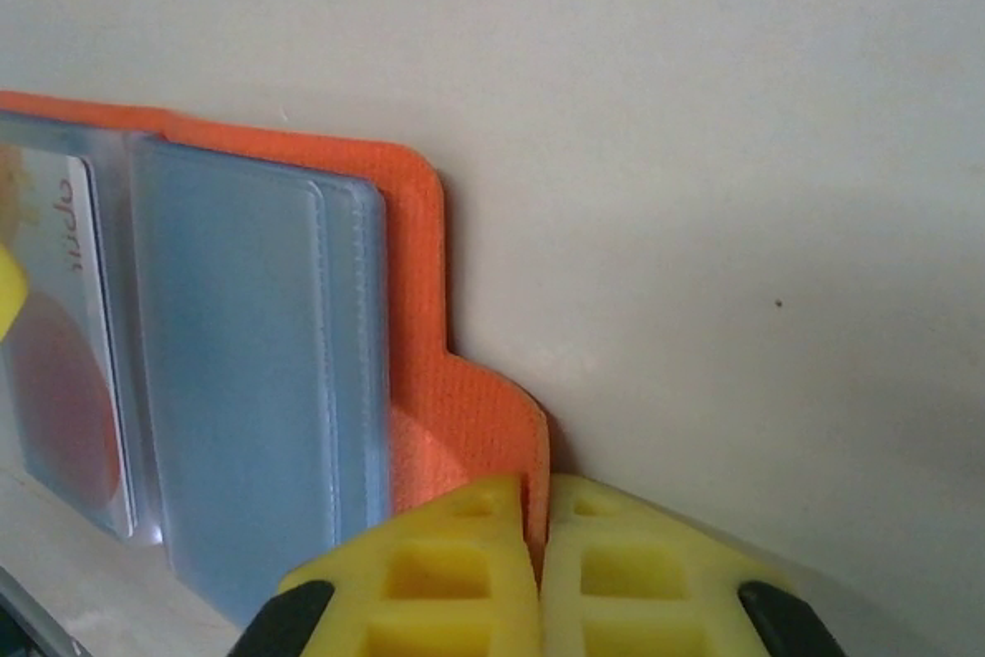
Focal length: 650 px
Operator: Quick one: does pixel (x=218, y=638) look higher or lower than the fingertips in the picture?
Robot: In the picture, pixel (x=218, y=638) appears lower than the fingertips.
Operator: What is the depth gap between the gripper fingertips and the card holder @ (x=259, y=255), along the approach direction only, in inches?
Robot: Something like 0.8 in.
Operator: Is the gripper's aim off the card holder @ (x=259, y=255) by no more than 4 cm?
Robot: Nope
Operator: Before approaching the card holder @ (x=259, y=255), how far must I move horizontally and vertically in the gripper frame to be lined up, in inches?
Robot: Go 1.7 in to the left and 1.2 in up.
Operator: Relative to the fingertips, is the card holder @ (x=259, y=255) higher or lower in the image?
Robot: The card holder @ (x=259, y=255) is higher in the image.
